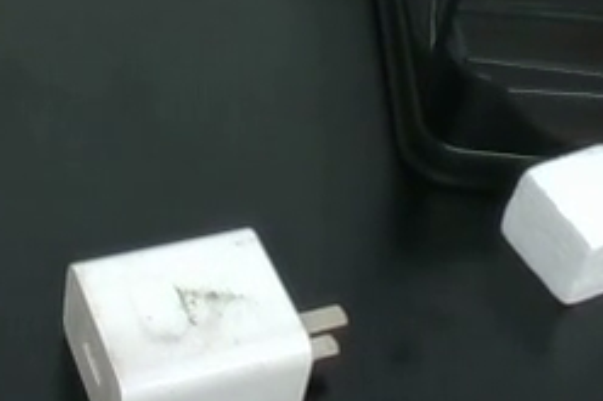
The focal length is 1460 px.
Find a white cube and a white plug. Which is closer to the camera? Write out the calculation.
White cube: at (587, 219), depth ≈ 42.6 cm
White plug: at (186, 334), depth ≈ 37.0 cm
Comparison: 37.0 < 42.6
Closer to the camera: white plug
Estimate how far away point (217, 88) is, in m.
0.492
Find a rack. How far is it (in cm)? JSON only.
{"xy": [560, 8], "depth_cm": 53.2}
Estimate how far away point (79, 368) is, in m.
0.388
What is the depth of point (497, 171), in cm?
46.6
